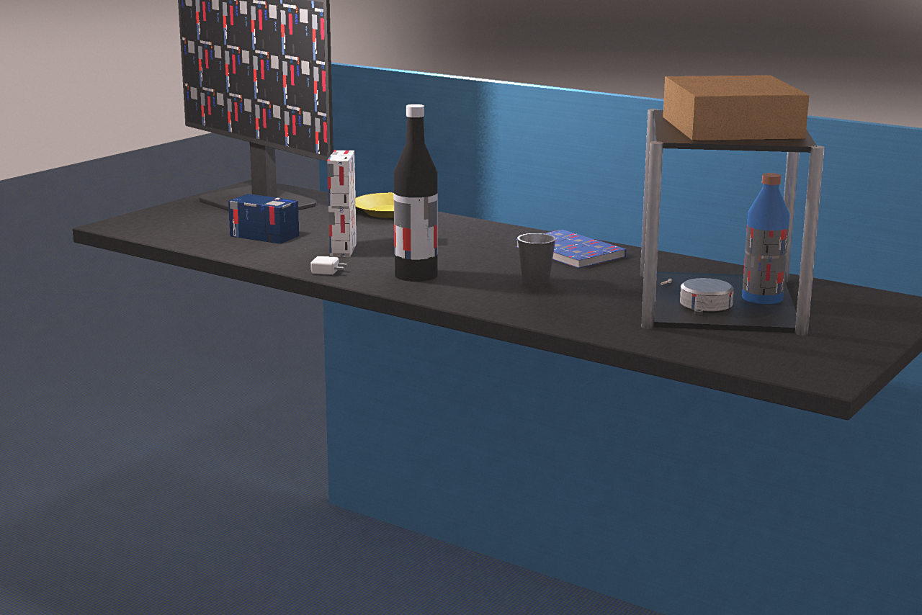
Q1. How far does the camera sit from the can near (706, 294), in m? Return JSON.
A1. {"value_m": 2.21}

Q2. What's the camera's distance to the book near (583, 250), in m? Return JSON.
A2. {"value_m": 2.55}

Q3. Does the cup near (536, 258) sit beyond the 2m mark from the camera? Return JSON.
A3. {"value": true}

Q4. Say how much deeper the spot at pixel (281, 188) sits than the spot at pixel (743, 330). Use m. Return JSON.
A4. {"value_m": 0.89}

